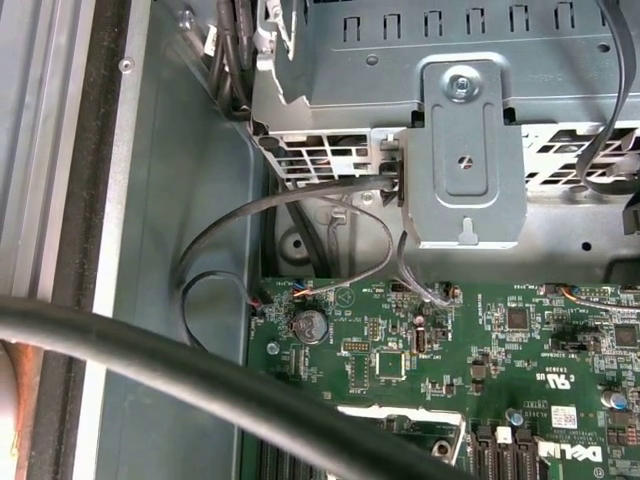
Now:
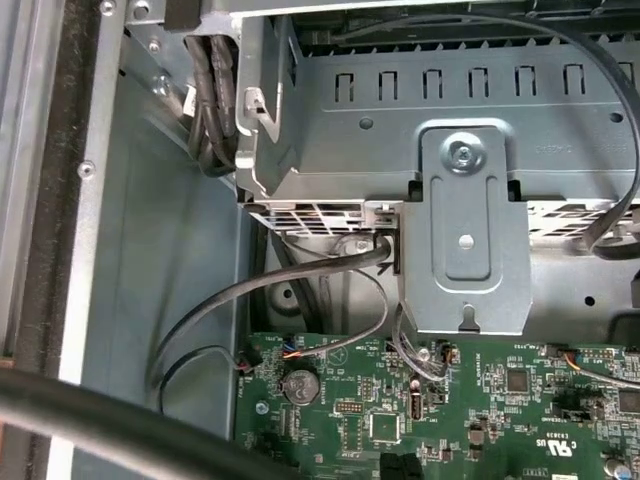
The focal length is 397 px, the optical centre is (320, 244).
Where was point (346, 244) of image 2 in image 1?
[353, 196]
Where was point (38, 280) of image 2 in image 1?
[84, 161]
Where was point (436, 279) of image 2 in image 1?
[437, 196]
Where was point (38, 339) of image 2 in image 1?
[83, 215]
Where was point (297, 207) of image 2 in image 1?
[308, 140]
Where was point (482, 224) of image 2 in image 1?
[480, 146]
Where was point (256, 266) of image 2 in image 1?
[267, 220]
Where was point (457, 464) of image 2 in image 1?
[460, 398]
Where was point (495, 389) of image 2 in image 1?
[496, 327]
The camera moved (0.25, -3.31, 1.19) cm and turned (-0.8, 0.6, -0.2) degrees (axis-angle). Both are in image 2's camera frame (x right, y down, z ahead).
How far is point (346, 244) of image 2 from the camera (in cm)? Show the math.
Same point in image 1: (353, 196)
Lens distortion: small
Corrected for the turn = (353, 196) rotated by (0.8, -0.6, 0.2) degrees = (349, 191)
Parallax in y = 191 − 244 = -53 px
Pixels from centre = 191 − 244 = -53 px
Depth = (focal length × move down − pixels from centre × move ahead) ÷ parallax = (397 × (-3.31) − (-53) × 1.19) ÷ (-53) = (-1314.07 − (-63.07)) ÷ (-53) = -1251 ÷ (-53) = 23.6 cm
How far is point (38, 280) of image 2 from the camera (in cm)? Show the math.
Same point in image 1: (84, 161)
Lens distortion: small
Corrected for the turn = (84, 161) rotated by (0.8, -0.6, 0.2) degrees = (78, 154)
Parallax in y = 154 − 280 = -126 px
Pixels from centre = 154 − 244 = -90 px
Depth = (focal length × move down − pixels from centre × move ahead) ÷ parallax = (397 × (-3.31) − (-90) × 1.19) ÷ (-126) = (-1314.07 − (-107.1)) ÷ (-126) = -1206.97 ÷ (-126) = 9.6 cm
